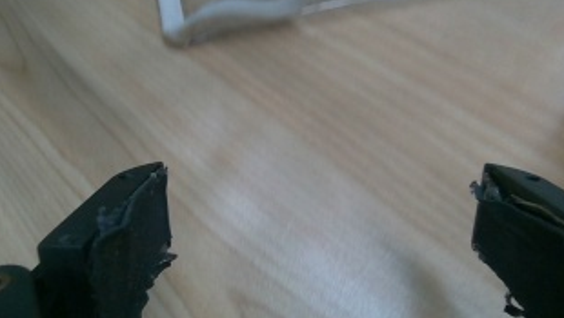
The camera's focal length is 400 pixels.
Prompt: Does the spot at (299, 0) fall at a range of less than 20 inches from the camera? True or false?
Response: True

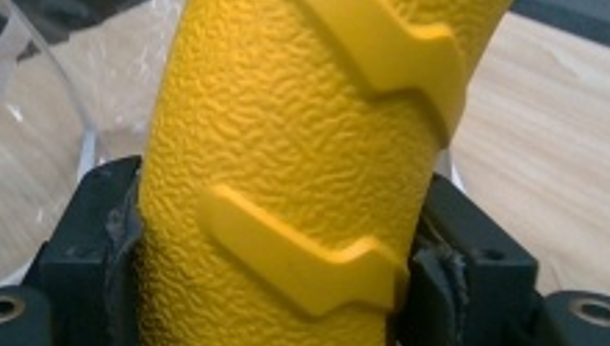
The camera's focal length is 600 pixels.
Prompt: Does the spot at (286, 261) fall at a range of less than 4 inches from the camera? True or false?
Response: True

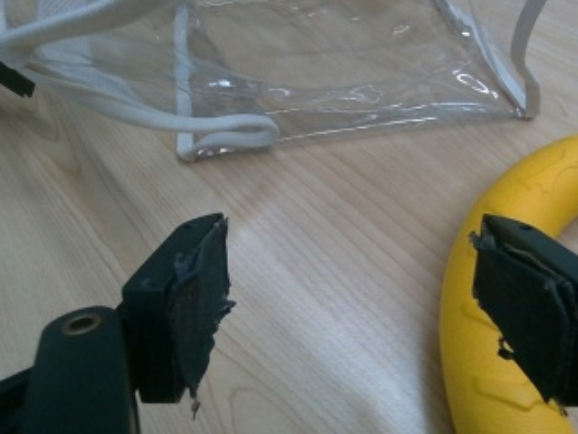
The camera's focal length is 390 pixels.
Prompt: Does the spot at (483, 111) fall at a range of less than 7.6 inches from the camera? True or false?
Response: False

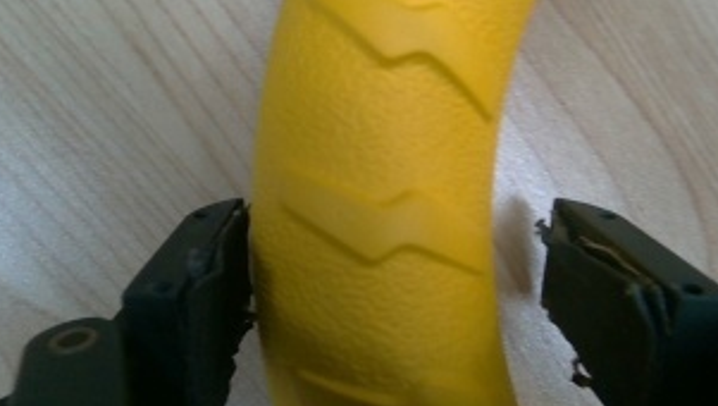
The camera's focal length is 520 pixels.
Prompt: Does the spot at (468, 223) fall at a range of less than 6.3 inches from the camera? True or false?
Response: True

